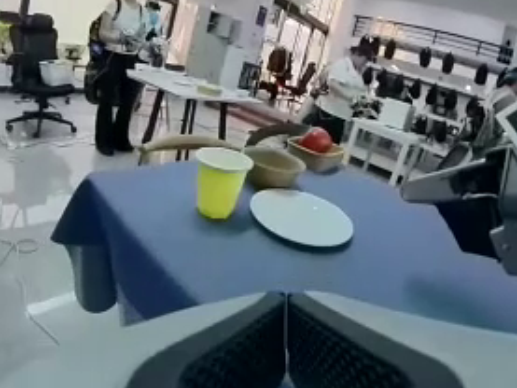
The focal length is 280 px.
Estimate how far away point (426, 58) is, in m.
3.22
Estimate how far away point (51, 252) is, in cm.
106.2
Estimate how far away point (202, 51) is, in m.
4.90
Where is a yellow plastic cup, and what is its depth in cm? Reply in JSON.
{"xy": [221, 180], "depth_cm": 33.3}
